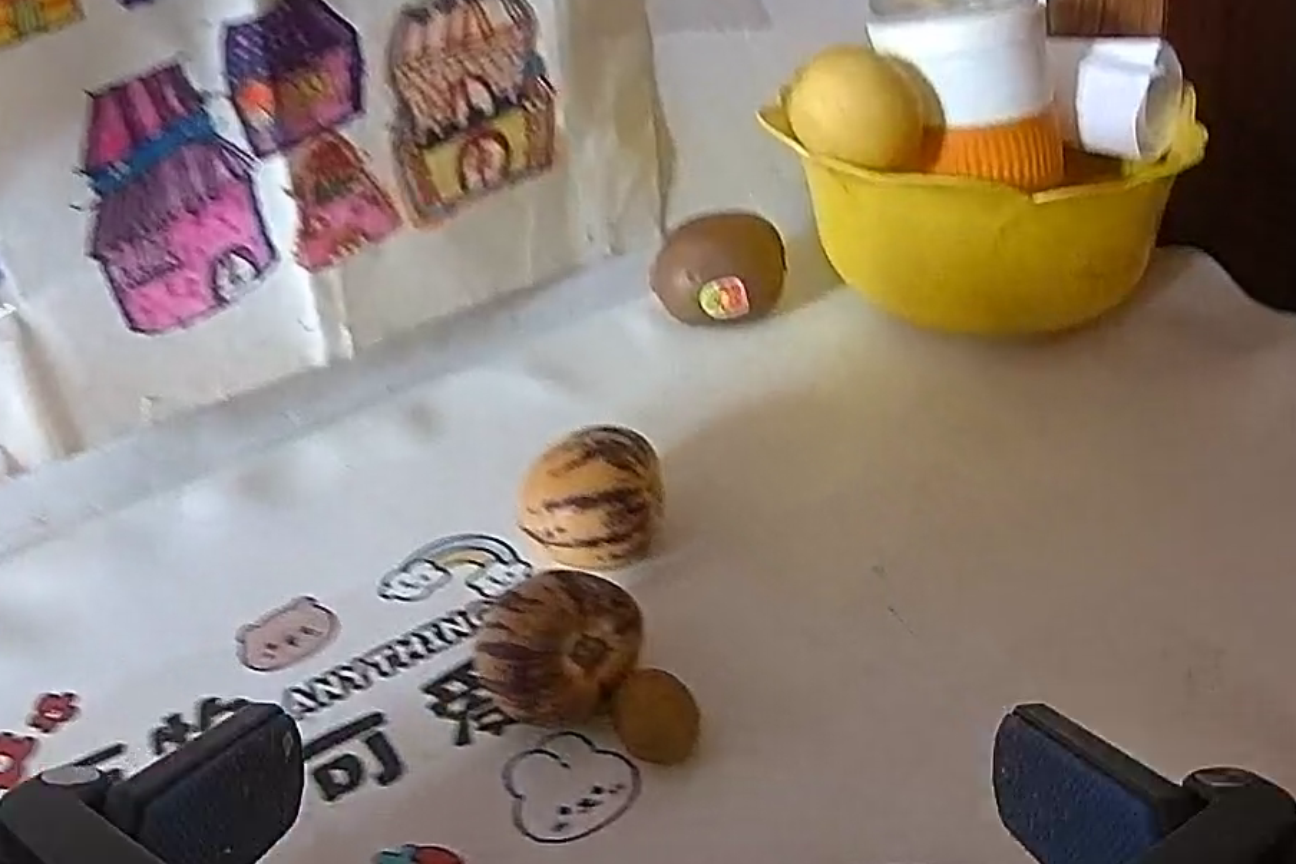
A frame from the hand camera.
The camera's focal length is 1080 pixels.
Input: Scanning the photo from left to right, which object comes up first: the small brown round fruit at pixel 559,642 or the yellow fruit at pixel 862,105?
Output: the small brown round fruit
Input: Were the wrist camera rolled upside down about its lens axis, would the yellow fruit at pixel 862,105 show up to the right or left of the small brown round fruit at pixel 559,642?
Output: left
